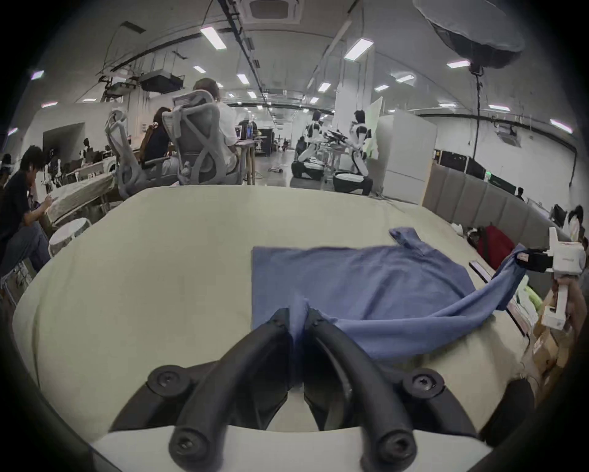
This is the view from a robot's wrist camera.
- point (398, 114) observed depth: 222.4 cm
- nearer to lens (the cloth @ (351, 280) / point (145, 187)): the cloth @ (351, 280)
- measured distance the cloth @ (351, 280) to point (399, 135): 330.4 cm
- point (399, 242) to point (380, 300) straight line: 30.8 cm
